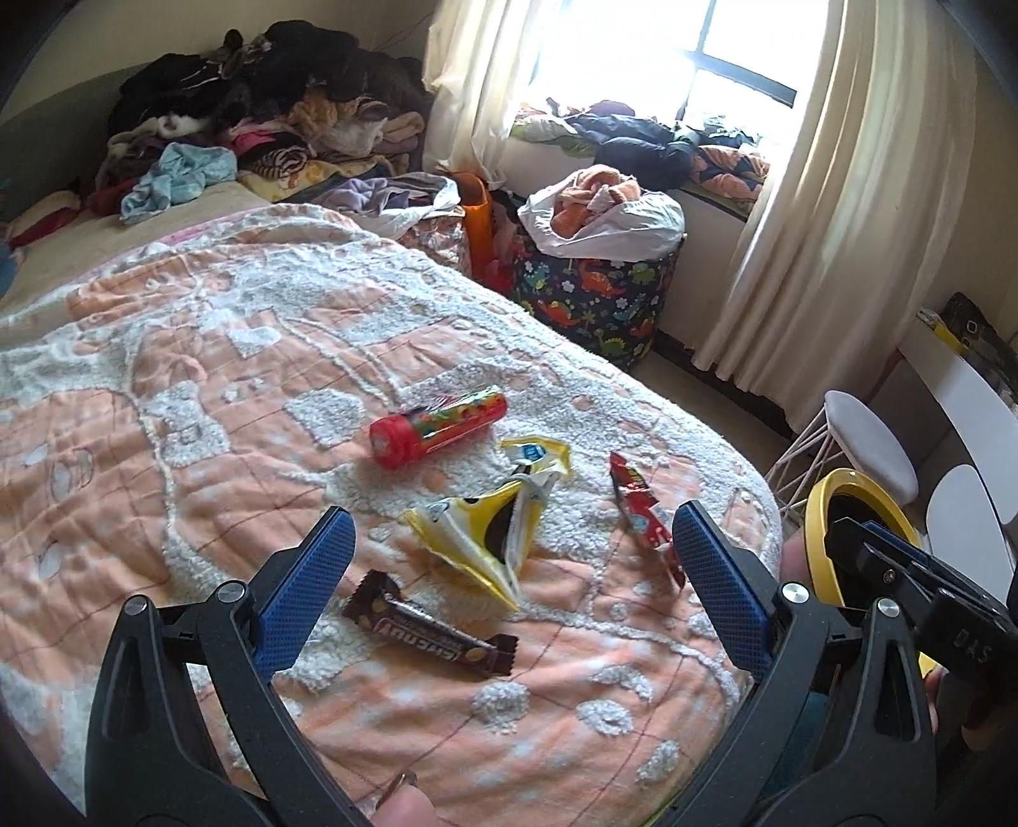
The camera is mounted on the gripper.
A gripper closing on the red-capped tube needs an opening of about 2.5 centimetres.
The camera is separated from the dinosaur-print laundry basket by 108.4 centimetres.
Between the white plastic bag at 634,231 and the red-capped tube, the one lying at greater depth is the white plastic bag.
